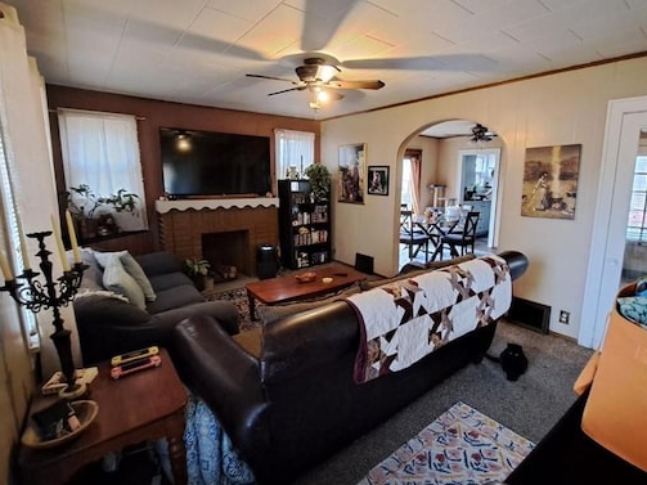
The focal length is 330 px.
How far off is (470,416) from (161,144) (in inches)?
174

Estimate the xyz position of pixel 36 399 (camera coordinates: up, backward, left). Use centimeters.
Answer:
(-64, -151, 116)

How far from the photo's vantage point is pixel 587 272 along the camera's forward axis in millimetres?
2698

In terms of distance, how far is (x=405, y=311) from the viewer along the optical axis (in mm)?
1632

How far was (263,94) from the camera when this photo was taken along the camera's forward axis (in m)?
3.97

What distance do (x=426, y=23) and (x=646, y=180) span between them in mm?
2126

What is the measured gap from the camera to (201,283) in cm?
450

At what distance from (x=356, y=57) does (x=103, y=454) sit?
2.84 m

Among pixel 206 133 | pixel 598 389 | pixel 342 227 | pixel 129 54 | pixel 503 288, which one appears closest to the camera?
pixel 598 389

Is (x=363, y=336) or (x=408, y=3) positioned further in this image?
(x=408, y=3)

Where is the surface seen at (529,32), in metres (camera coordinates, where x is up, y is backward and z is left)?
(1.40, -2.04, -1.38)

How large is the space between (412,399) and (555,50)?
273cm

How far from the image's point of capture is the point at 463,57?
8.29ft

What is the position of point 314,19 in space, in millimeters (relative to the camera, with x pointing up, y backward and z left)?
(1375, -2025, 45)

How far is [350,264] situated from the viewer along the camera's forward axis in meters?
5.43

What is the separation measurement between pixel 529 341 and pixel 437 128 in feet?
15.2

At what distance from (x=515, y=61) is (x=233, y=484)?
11.3 ft

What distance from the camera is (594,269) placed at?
104 inches

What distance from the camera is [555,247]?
290 cm

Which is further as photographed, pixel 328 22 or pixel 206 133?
pixel 206 133

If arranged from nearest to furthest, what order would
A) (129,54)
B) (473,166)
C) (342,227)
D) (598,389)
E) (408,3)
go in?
(598,389), (408,3), (129,54), (342,227), (473,166)

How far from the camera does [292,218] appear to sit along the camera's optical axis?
17.1 feet

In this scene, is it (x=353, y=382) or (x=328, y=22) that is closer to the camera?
(x=353, y=382)
